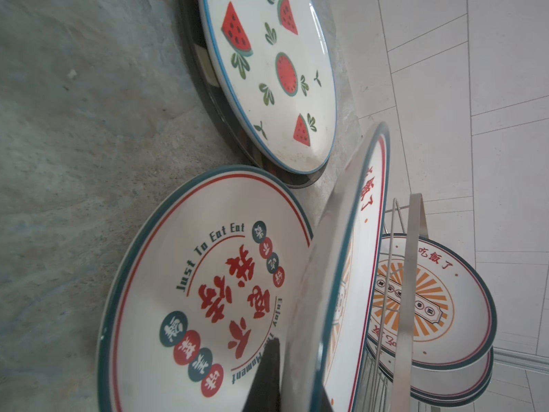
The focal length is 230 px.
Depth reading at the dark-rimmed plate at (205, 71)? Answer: 15.6 centimetres
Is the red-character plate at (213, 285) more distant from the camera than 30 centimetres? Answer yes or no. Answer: no
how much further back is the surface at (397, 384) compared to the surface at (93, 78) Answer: 5.2 centimetres
